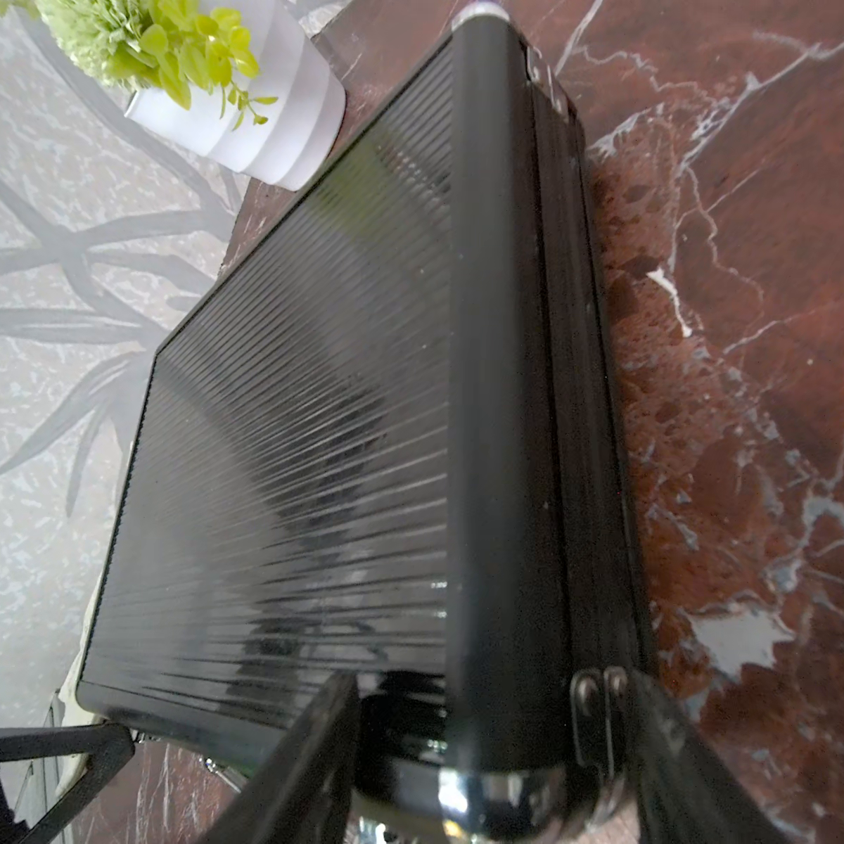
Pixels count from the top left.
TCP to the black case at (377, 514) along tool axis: 3.3 centimetres
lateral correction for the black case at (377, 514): left
